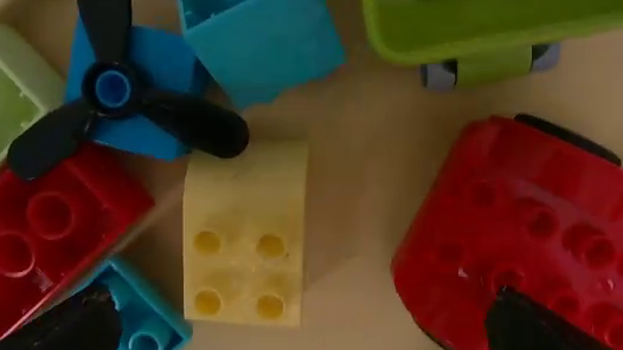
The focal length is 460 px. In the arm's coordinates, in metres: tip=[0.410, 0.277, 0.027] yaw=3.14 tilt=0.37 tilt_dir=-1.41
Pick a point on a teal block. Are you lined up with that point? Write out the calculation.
Teal block: at (262, 15)
Where the gripper would land: (306, 269)
Gap right in the image ≈ -0.009 m
Gap up in the image ≈ 0.062 m
Image right, in the arm's axes = (cos(yaw), sin(yaw)) = (cos(3.14), sin(3.14)) = (-1.000, 0.002)
Image up, in the arm's axes = (-sin(yaw), cos(yaw)) = (-0.002, -1.000)
Move = gap right × image right + gap up × image up = -0.009 × (-1.000, 0.002) + 0.062 × (-0.002, -1.000) = (0.009, -0.062) m
New position = tip + move = (0.410, 0.277) + (0.009, -0.062) = (0.419, 0.215) m
Length of the move = √(0.009² + (-0.062)²) = 0.063 m
Lined up (within 0.02 m)? 0.063 ≥ 0.02, so no
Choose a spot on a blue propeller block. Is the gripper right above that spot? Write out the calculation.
Blue propeller block: at (113, 88)
Where the gripper would land: (306, 269)
Gap right in the image ≈ -0.046 m
Gap up in the image ≈ 0.046 m
Image right, in the arm's axes = (cos(yaw), sin(yaw)) = (cos(3.14), sin(3.14)) = (-1.000, 0.002)
Image up, in the arm's axes = (-sin(yaw), cos(yaw)) = (-0.002, -1.000)
Move = gap right × image right + gap up × image up = -0.046 × (-1.000, 0.002) + 0.046 × (-0.002, -1.000) = (0.046, -0.046) m
New position = tip + move = (0.410, 0.277) + (0.046, -0.046) = (0.456, 0.231) m
Length of the move = √(0.046² + (-0.046)²) = 0.065 m
Lined up (within 0.02 m)? 0.065 ≥ 0.02, so no
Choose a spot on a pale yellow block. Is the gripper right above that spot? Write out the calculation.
Pale yellow block: at (244, 234)
Where the gripper would land: (306, 269)
Gap right in the image ≈ -0.016 m
Gap up in the image ≈ 0.009 m
Image right, in the arm's axes = (cos(yaw), sin(yaw)) = (cos(3.14), sin(3.14)) = (-1.000, 0.002)
Image up, in the arm's axes = (-sin(yaw), cos(yaw)) = (-0.002, -1.000)
Move = gap right × image right + gap up × image up = -0.016 × (-1.000, 0.002) + 0.009 × (-0.002, -1.000) = (0.016, -0.009) m
New position = tip + move = (0.410, 0.277) + (0.016, -0.009) = (0.426, 0.268) m
Length of the move = √(0.016² + (-0.009)²) = 0.018 m
Lined up (within 0.02 m)? 0.018 < 0.02, so yes
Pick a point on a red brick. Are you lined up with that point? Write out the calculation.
Red brick: at (20, 252)
Where the gripper would land: (306, 269)
Gap right in the image ≈ -0.079 m
Gap up in the image ≈ 0.003 m
Image right, in the arm's axes = (cos(yaw), sin(yaw)) = (cos(3.14), sin(3.14)) = (-1.000, 0.002)
Image up, in the arm's axes = (-sin(yaw), cos(yaw)) = (-0.002, -1.000)
Move = gap right × image right + gap up × image up = -0.079 × (-1.000, 0.002) + 0.003 × (-0.002, -1.000) = (0.079, -0.003) m
New position = tip + move = (0.410, 0.277) + (0.079, -0.003) = (0.489, 0.274) m
Length of the move = √(0.079² + (-0.003)²) = 0.079 m
Lined up (within 0.02 m)? 0.079 ≥ 0.02, so no
